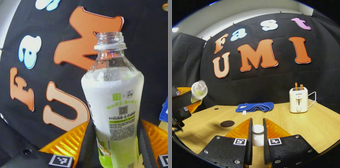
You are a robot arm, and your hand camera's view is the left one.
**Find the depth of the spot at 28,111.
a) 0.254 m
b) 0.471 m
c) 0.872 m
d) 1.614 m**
c

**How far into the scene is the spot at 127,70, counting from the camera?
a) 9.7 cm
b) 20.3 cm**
a

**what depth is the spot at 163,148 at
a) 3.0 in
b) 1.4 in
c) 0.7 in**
a

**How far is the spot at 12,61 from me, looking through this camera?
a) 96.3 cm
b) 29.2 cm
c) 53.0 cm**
a

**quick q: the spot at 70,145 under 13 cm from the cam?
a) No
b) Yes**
b

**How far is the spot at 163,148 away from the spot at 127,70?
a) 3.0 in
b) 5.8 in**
a

